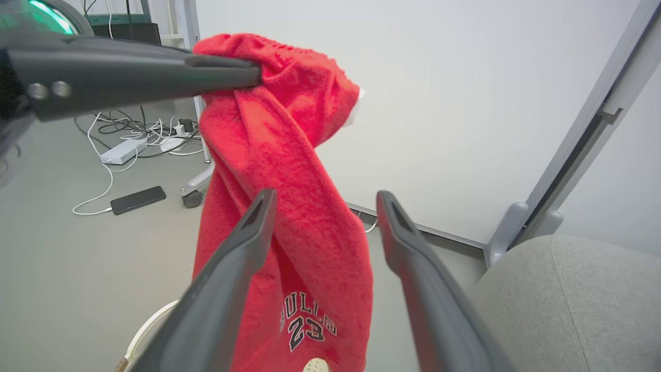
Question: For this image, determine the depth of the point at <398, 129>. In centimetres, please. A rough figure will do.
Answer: 64 centimeters.

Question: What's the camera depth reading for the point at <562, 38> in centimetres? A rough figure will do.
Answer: 44 centimeters.

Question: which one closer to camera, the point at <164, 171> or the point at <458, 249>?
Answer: The point at <458, 249>.

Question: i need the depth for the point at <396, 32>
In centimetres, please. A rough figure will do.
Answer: 54 centimeters.

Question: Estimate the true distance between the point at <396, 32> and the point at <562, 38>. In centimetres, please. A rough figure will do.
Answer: 31 centimeters.

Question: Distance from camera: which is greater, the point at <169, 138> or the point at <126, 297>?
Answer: The point at <169, 138>.

